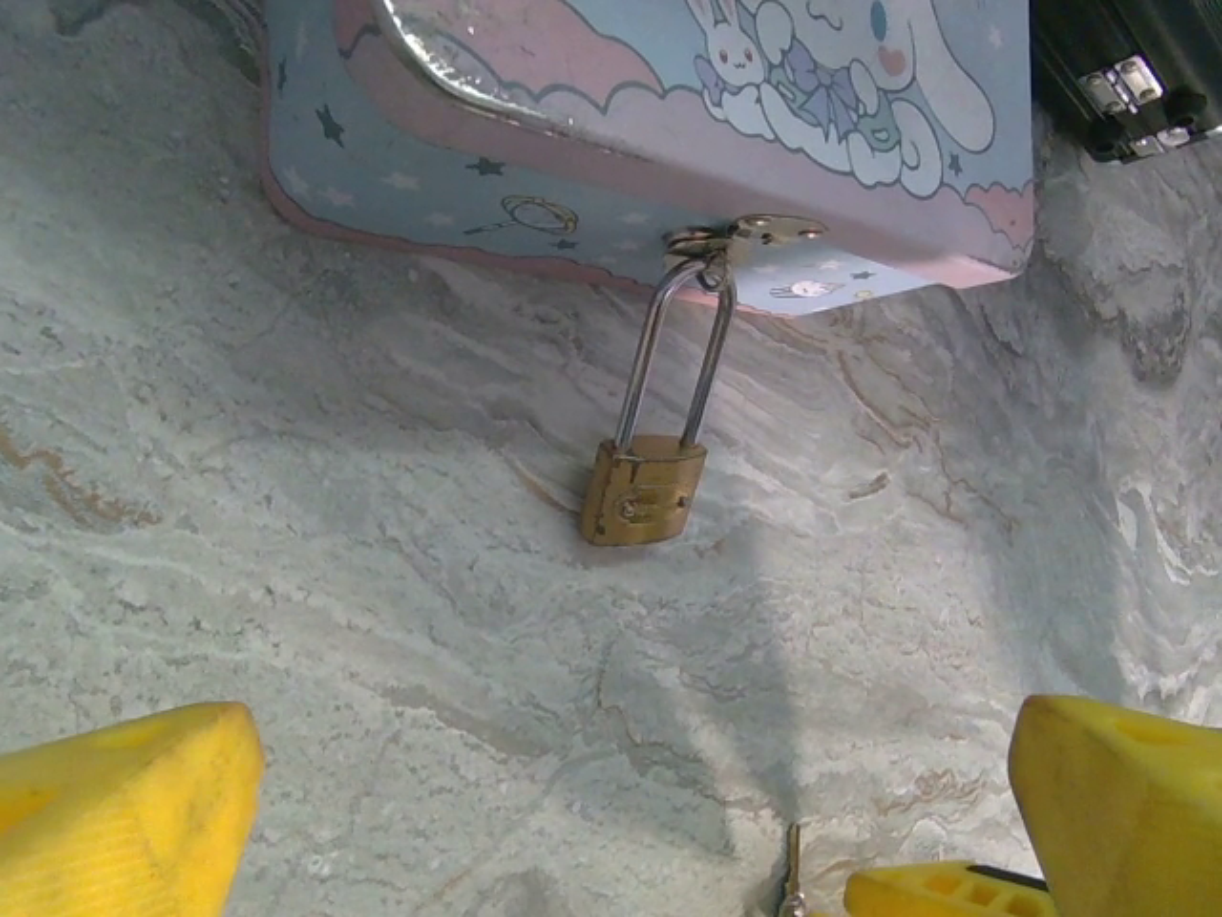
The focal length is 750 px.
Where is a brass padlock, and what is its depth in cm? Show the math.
Position in the image: (646, 476)
Opposite edges: (627, 545), (706, 256)
Size in pixels = √((706 - 627)² + (545 - 256)²) = 300 px
Physical size ≈ 7.3 cm
Distance = focal length · physical size / size in pixels = 750 · 7.3 / 300 = 18.2 cm
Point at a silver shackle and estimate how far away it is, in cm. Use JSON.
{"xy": [711, 268], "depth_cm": 16.6}
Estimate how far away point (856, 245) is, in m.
0.16
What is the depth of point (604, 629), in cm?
19.9
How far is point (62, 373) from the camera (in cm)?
13.1
